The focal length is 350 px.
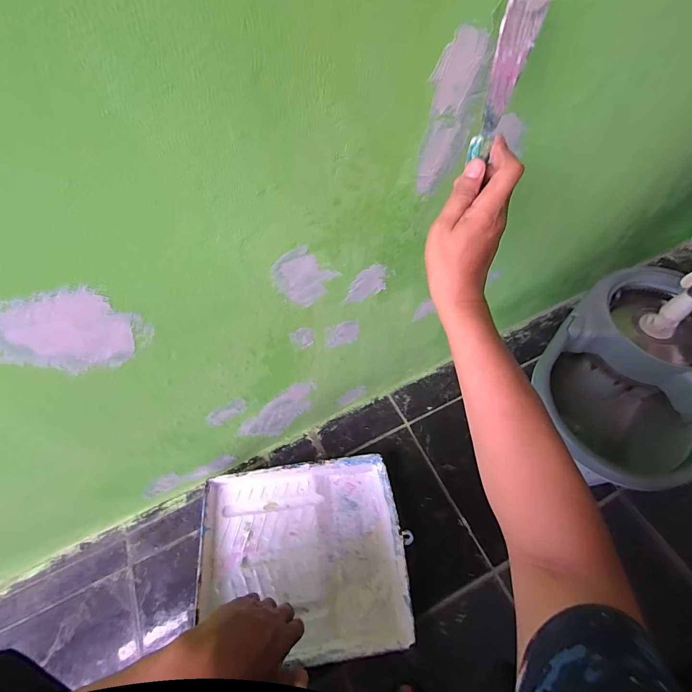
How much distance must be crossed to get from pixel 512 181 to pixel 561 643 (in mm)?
345

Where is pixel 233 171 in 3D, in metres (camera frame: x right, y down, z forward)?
(-0.090, -0.140, 0.280)

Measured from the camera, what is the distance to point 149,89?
0.724 ft

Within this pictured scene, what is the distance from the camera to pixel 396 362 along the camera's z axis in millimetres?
722

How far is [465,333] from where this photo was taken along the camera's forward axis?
32.9 centimetres

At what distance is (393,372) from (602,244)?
524 millimetres

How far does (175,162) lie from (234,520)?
0.606m

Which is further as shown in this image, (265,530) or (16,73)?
(265,530)

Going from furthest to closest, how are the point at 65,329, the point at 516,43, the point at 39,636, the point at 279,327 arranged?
1. the point at 39,636
2. the point at 279,327
3. the point at 65,329
4. the point at 516,43

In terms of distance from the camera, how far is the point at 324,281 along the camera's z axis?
43.4 centimetres

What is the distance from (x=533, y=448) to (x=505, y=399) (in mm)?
45

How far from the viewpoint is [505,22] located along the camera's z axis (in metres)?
0.261

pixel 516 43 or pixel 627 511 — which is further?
pixel 627 511

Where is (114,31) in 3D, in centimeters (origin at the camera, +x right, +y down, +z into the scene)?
(-12.9, -17.5, 19.5)

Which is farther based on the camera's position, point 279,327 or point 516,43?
point 279,327

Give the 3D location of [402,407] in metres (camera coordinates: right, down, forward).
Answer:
(0.126, 0.138, 0.781)

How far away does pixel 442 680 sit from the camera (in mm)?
546

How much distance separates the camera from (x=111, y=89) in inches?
8.46

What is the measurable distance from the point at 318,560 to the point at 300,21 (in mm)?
710

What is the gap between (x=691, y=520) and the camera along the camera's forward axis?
634mm

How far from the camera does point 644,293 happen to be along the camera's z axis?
63.8cm

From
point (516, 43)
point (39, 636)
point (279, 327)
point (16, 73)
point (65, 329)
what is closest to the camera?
point (16, 73)

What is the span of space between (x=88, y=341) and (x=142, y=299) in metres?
0.068
